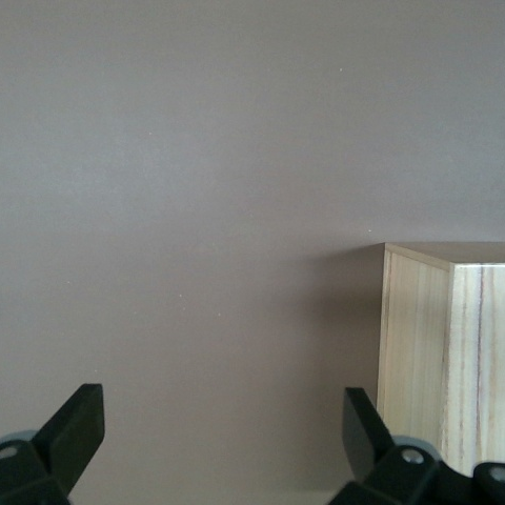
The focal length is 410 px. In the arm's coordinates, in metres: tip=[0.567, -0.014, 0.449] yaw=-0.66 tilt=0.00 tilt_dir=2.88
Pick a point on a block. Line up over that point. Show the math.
Block: at (481, 344)
Spot straight below the gripper: (244, 271)
Offset right in the image ≈ 0.245 m
Offset up in the image ≈ -0.054 m
Image right, in the arm's axes = (cos(yaw), sin(yaw)) = (cos(-0.66), sin(-0.66)) = (0.790, -0.613)
Image up, in the arm's axes = (-sin(yaw), cos(yaw)) = (0.613, 0.790)
Move = offset right * image right + offset up * image up = 0.245 * (0.790, -0.613) + (-0.054) * (0.613, 0.790) = (0.160, -0.193) m
Goal = tip + move = (0.567, -0.014) + (0.160, -0.193) = (0.727, -0.207) m
Distance to move = sqrt(0.160^2 + (-0.193)^2) = 0.251 m
Lined up before moving (within 0.02 m)? 0.251 >= 0.02, so no
